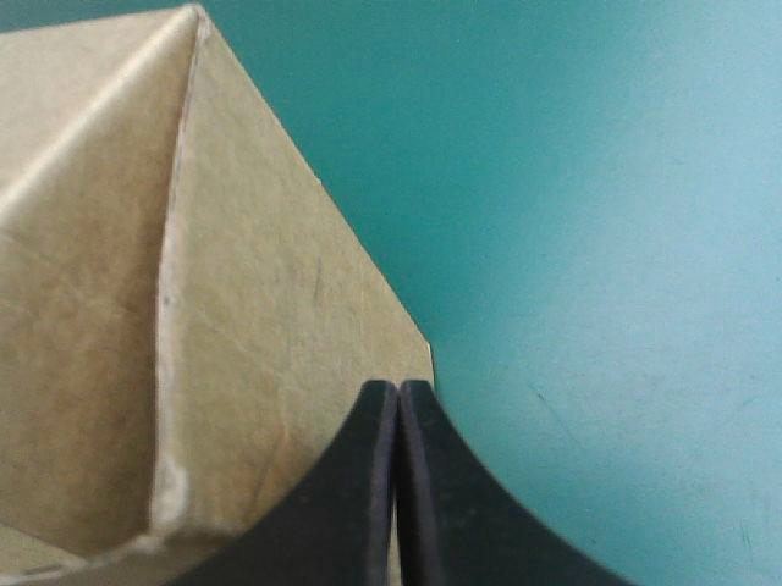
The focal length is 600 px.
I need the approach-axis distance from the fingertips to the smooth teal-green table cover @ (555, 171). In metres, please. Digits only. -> 0.176
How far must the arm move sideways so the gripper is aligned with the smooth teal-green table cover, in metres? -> right: 0.075
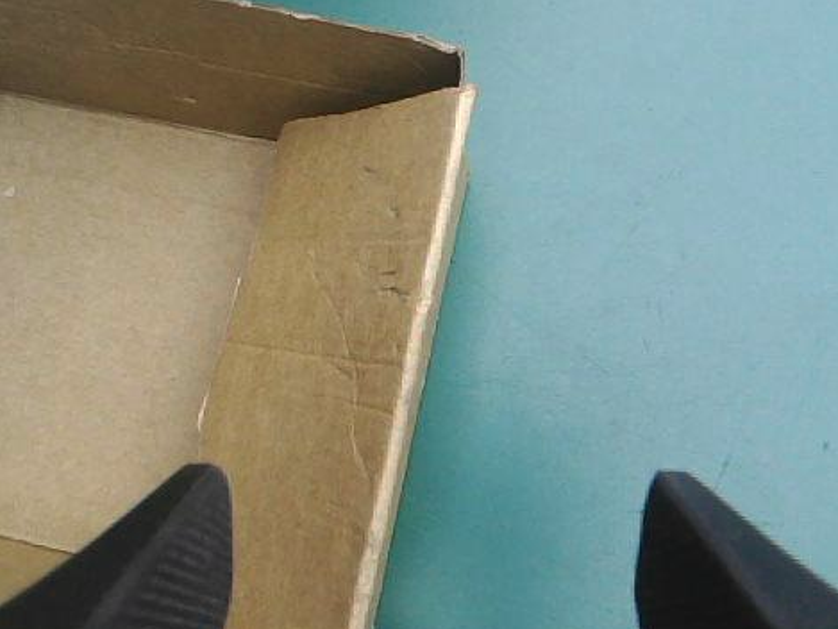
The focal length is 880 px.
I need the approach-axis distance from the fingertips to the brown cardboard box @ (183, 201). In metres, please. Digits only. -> 0.250
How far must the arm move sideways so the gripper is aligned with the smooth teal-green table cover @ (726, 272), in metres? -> right: 0.115
